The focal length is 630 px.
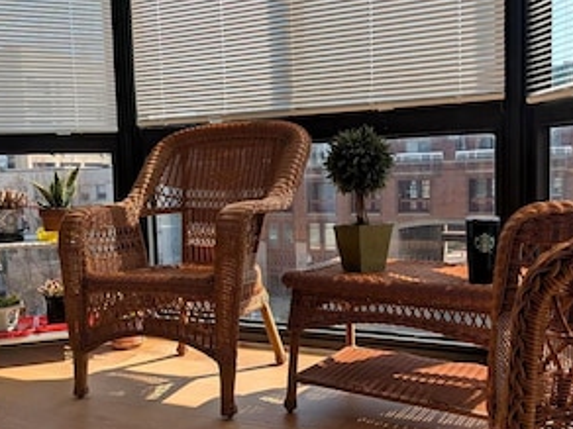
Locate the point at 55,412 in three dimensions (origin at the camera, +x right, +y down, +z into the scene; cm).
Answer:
(-77, 66, 208)

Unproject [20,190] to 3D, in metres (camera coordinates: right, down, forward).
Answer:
(-1.25, -0.11, 2.96)

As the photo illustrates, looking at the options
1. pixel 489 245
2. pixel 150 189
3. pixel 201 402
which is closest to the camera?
pixel 489 245

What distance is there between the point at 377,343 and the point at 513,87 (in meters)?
1.15

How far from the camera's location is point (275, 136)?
8.18 feet

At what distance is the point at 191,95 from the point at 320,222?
0.84 m

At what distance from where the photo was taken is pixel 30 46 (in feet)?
9.53

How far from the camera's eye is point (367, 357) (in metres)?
2.12

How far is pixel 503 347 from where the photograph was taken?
1.29 meters

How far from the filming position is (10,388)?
7.68 ft

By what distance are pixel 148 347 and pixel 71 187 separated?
0.80 metres

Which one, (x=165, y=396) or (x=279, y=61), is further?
(x=279, y=61)

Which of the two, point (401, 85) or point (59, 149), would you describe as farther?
point (59, 149)

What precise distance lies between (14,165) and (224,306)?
1.57m

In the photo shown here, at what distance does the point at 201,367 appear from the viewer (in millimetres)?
2551

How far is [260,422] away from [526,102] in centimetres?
144

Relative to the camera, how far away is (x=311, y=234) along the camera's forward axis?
9.06ft

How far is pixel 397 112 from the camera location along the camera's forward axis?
249 centimetres

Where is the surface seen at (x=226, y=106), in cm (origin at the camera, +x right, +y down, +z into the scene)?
(-27, -48, 283)

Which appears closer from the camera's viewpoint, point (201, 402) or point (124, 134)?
point (201, 402)

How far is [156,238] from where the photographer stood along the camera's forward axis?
3.14 metres

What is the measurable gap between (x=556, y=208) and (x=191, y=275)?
116 centimetres

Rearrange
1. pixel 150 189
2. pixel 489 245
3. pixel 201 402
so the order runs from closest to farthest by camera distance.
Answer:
pixel 489 245 < pixel 201 402 < pixel 150 189
